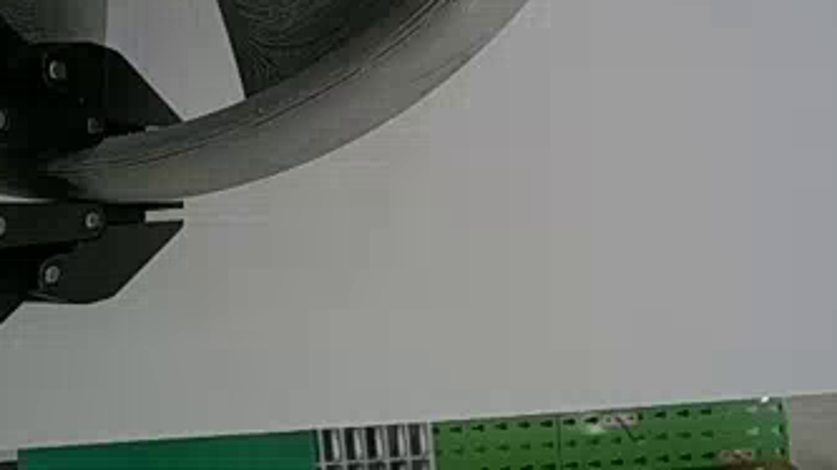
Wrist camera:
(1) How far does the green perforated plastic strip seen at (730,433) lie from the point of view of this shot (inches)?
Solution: 45.8 inches.
